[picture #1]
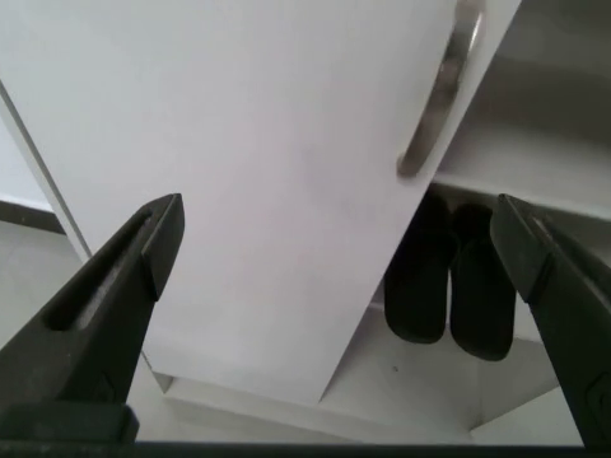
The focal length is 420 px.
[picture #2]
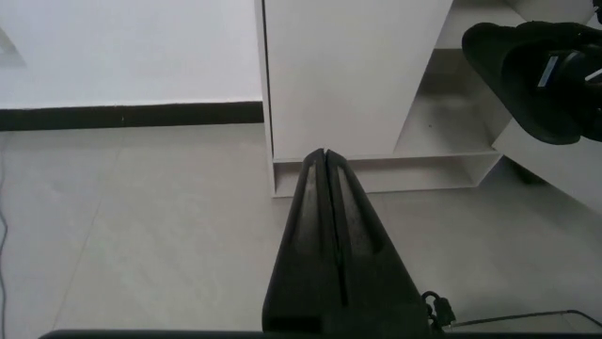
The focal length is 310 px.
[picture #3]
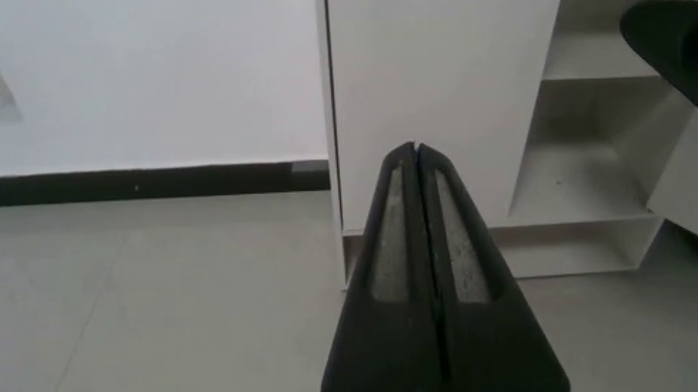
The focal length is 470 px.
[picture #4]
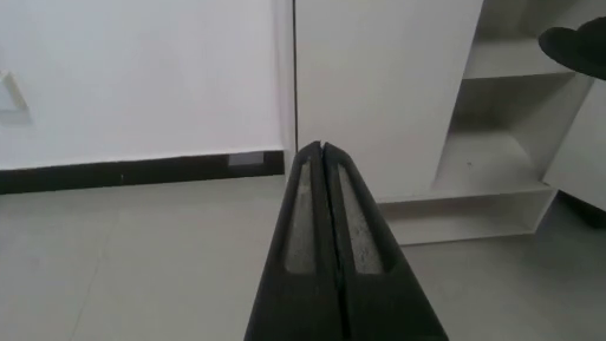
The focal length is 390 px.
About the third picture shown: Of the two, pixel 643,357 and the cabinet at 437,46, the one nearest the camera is the cabinet at 437,46.
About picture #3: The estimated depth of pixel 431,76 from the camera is 18.9 inches.
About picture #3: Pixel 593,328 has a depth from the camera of 26.1 inches.
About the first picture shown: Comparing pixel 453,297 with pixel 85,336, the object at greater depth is pixel 453,297.
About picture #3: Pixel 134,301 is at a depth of 28.3 inches.
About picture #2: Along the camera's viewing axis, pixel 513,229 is 25.9 inches out.
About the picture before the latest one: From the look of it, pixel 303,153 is 32.7 inches from the camera.
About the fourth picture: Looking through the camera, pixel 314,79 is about 19.6 inches away.
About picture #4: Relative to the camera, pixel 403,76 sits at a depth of 20.3 inches.
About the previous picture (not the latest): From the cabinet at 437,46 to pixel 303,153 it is 16.3 inches.
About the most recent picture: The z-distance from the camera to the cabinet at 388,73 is 20.1 inches.
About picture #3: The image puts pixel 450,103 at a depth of 19.8 inches.
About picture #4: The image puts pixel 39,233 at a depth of 29.4 inches.
